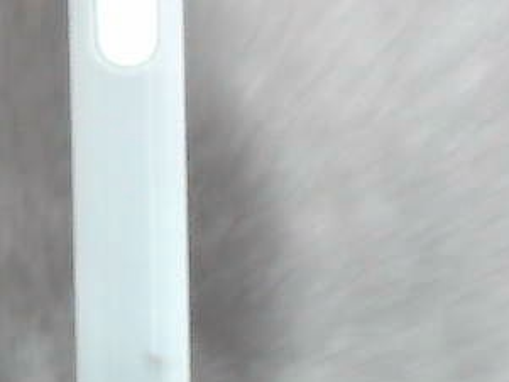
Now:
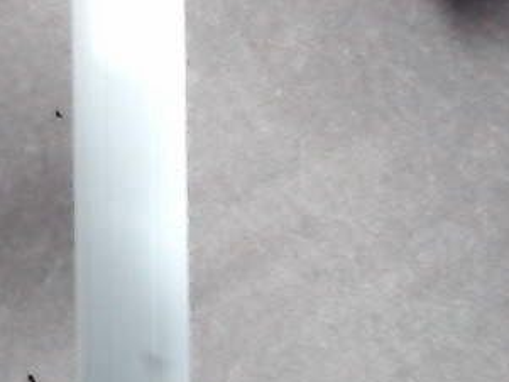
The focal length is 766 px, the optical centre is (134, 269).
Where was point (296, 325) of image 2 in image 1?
out of view
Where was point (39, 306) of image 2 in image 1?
out of view
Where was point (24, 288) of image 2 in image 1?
out of view
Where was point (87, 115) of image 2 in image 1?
moved
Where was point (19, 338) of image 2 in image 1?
out of view
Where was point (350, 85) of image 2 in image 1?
out of view
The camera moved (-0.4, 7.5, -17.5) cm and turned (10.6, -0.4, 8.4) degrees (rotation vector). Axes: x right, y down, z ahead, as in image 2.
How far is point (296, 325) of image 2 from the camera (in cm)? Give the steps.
Same point in image 1: out of view, so can't triangulate
Depth ~ 32.3 cm
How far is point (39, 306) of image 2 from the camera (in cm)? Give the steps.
Same point in image 1: out of view, so can't triangulate
Depth ~ 32.2 cm
